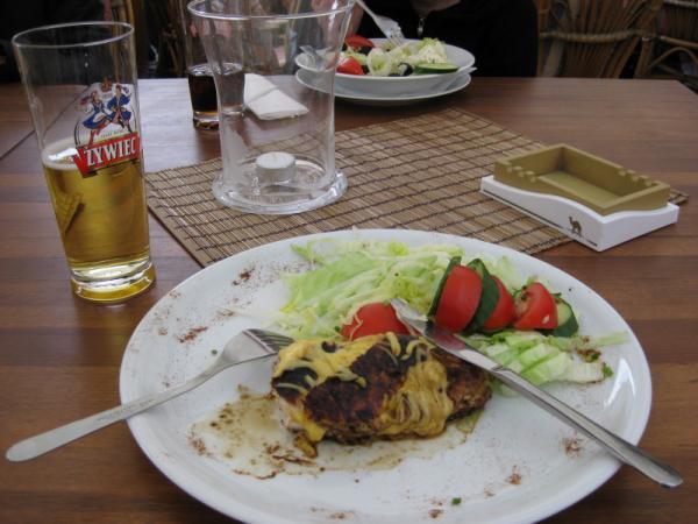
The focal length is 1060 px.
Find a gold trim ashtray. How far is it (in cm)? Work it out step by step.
Location: (581, 196)
Edge pixels: (485, 177), (676, 217)
Apparent size = sqrt((676 - 485)**2 + (217 - 177)**2) = 195 px
Real size ~ 14.6 cm
Distance = focal length * real size / apparent size = 1060 * 14.6 / 195 = 79.4 cm
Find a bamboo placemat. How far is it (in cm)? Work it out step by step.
Location: (376, 193)
Edge pixels: (152, 211), (540, 144)
Apparent size = sqrt((540 - 152)**2 + (211 - 144)**2) = 394 px
Real size ~ 31.5 cm
Distance = focal length * real size / apparent size = 1060 * 31.5 / 394 = 84.7 cm
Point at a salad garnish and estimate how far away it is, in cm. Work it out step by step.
Location: (448, 302)
Edge pixels: (284, 277), (622, 340)
Apparent size = sqrt((622 - 284)**2 + (340 - 277)**2) = 344 px
Real size ~ 20.1 cm
Distance = focal length * real size / apparent size = 1060 * 20.1 / 344 = 61.9 cm
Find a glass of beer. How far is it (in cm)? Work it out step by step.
Location: (90, 150)
Edge pixels: (69, 25), (115, 302)
Apparent size = sqrt((115 - 69)**2 + (302 - 25)**2) = 281 px
Real size ~ 16.9 cm
Distance = focal length * real size / apparent size = 1060 * 16.9 / 281 = 63.8 cm
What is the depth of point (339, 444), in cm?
54.3
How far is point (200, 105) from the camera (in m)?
0.98
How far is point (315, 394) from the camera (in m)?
0.54
